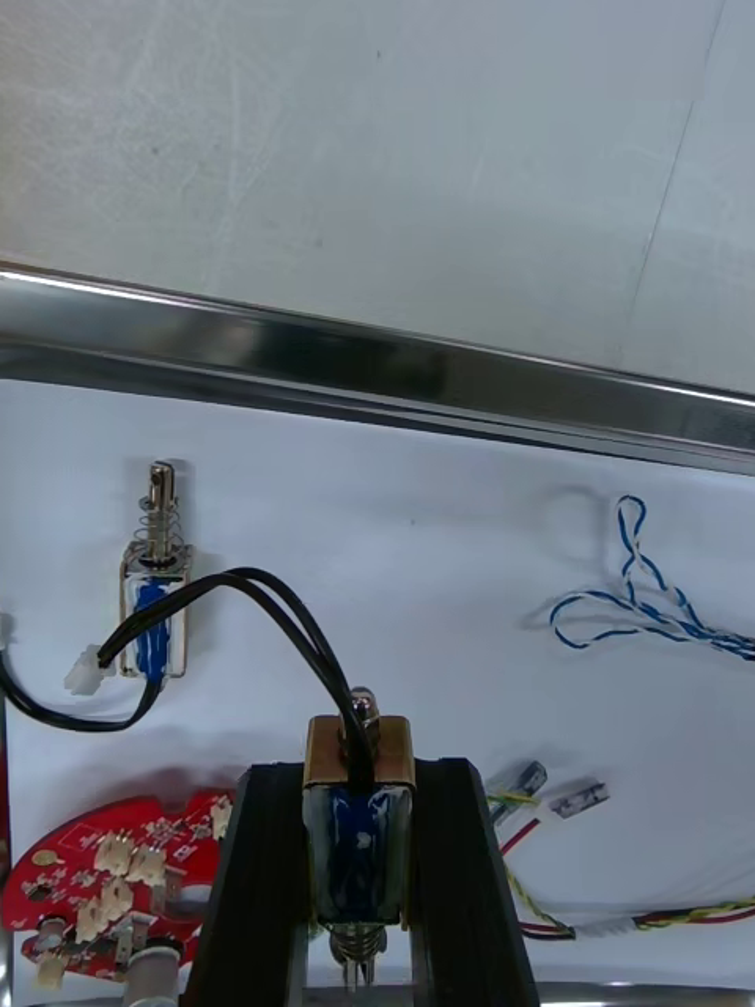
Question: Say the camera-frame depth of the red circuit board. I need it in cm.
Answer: ~16.7 cm.

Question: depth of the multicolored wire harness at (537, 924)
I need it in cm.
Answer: ~22.0 cm.

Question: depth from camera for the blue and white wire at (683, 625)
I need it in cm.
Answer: ~17.9 cm.

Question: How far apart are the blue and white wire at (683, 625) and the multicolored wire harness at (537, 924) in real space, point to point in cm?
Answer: ~12.8 cm.

